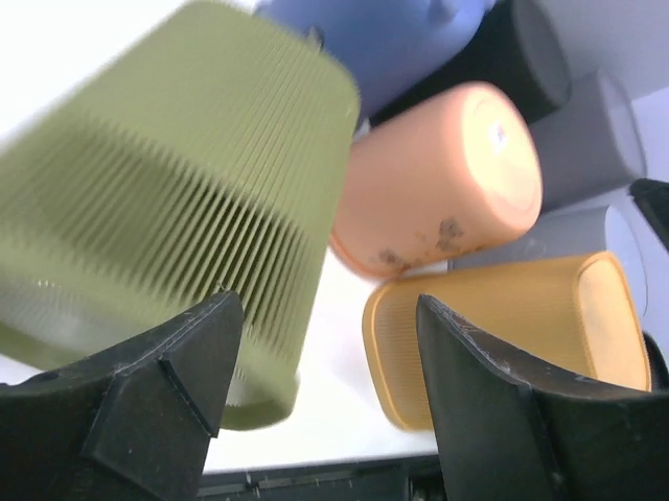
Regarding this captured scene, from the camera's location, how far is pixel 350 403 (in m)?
0.583

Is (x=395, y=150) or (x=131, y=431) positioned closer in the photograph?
(x=131, y=431)

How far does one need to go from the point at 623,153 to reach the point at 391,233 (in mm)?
443

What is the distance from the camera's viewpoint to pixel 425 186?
48.3 cm

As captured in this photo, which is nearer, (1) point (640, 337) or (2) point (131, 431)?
(2) point (131, 431)

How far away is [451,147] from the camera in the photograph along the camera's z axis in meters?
0.456

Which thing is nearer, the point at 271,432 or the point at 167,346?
the point at 167,346

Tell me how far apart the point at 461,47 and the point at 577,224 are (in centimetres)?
35.3

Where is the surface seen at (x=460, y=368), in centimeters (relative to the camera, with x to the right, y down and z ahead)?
(2.7, 2.6, 9.1)

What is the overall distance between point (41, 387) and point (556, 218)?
768mm

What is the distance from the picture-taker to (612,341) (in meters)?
0.470

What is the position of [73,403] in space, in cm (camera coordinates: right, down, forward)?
(-3.8, 2.1, 5.8)

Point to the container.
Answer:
(178, 198)

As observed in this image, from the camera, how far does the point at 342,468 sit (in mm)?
553

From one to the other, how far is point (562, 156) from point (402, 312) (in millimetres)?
415

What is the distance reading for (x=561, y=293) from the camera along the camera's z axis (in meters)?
0.435

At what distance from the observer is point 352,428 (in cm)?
57.7

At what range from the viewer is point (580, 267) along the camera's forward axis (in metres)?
0.458
